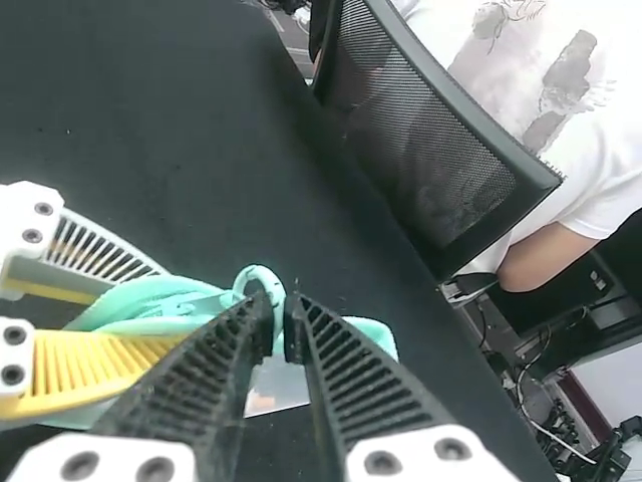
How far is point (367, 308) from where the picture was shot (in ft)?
1.596

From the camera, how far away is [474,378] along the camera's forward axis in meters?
0.499

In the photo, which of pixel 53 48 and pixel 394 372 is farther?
pixel 53 48

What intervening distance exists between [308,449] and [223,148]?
0.330m

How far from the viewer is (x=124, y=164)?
0.450 m

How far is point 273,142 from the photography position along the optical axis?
57.2 centimetres

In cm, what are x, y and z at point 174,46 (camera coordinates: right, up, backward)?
(-18.3, 24.3, -59.0)

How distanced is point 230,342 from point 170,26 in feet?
2.009

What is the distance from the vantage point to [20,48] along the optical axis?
471mm

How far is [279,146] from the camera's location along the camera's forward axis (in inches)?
22.56

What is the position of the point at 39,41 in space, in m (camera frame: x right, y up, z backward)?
(-0.297, 0.208, -0.490)

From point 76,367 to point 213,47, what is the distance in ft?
1.898

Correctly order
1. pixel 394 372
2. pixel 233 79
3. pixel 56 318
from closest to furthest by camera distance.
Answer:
pixel 394 372 < pixel 56 318 < pixel 233 79

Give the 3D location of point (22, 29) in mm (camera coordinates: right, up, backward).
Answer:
(-315, 221, -488)

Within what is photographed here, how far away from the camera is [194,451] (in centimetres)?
7.7

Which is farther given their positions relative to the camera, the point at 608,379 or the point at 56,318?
the point at 608,379

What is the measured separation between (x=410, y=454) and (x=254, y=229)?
413mm

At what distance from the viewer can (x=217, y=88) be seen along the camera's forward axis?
58.1cm

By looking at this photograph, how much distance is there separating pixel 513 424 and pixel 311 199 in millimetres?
330

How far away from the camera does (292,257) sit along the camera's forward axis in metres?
0.479

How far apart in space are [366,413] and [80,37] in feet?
1.895

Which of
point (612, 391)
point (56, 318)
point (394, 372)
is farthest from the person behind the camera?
point (612, 391)

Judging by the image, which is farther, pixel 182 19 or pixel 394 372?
pixel 182 19
